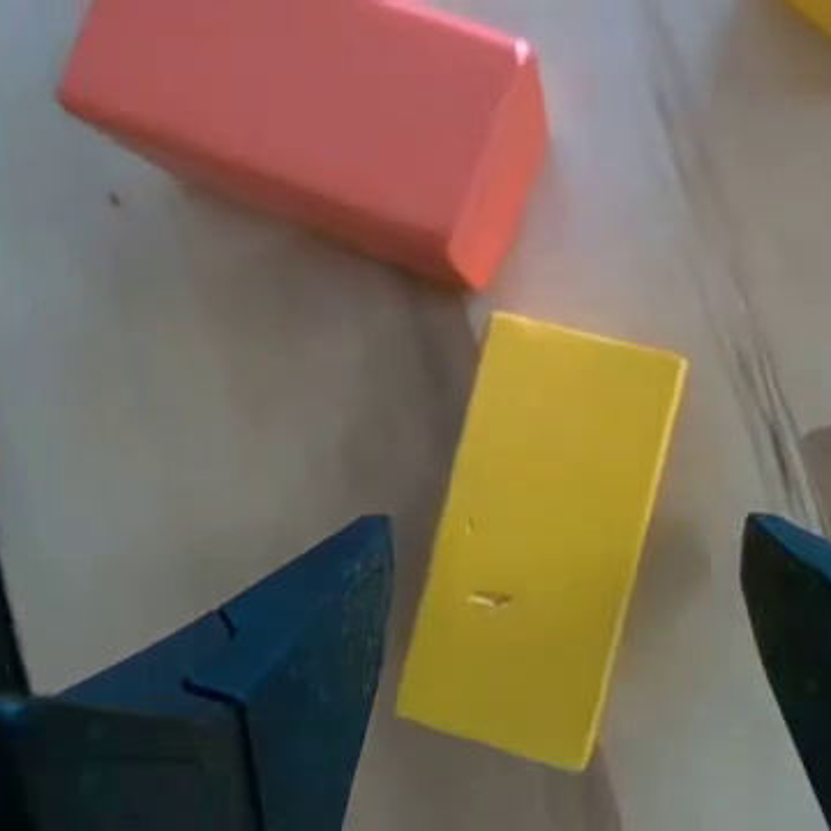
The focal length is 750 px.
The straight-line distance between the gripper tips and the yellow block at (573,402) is 2.1 cm.
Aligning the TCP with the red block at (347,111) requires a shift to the left.
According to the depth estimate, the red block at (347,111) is 9.4 cm from the camera.
